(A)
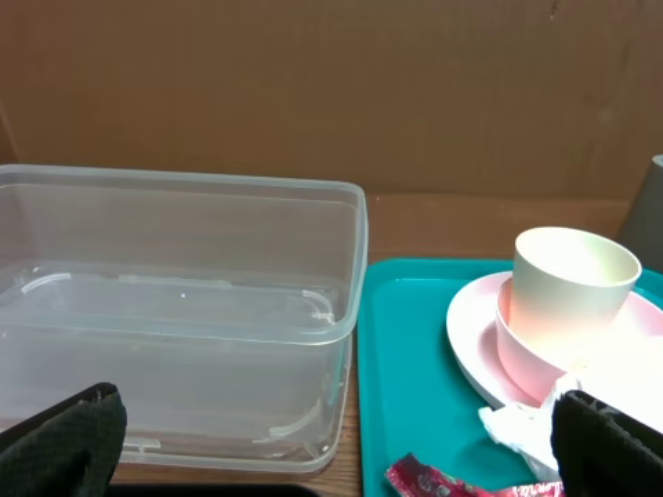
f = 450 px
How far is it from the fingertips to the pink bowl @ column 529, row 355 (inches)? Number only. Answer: 8.4
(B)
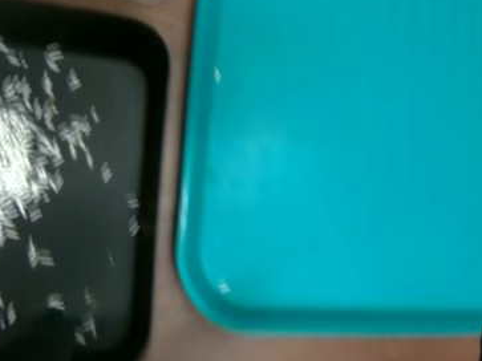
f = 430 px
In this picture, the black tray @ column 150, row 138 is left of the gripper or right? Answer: left
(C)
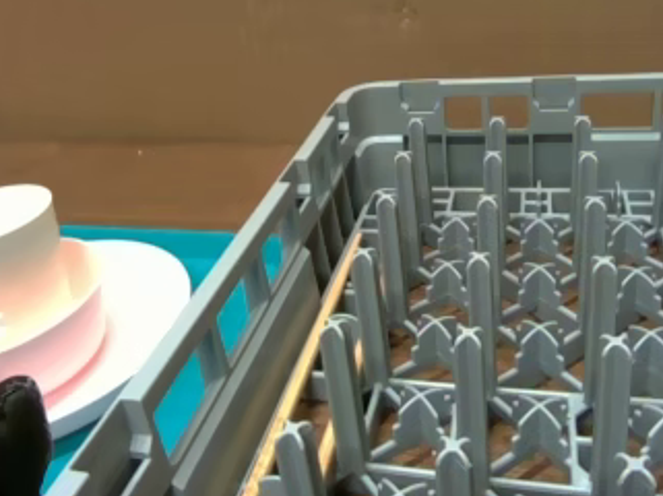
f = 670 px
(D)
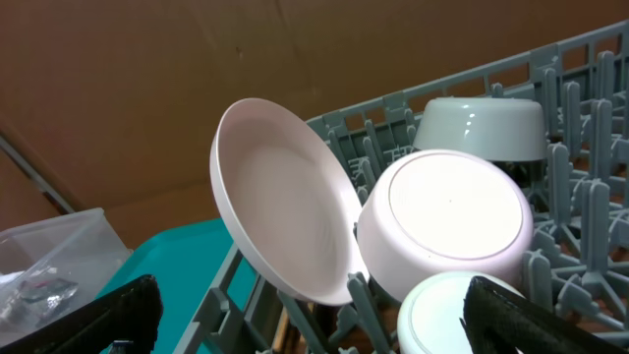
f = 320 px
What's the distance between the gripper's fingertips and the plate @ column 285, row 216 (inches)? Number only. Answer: 6.6
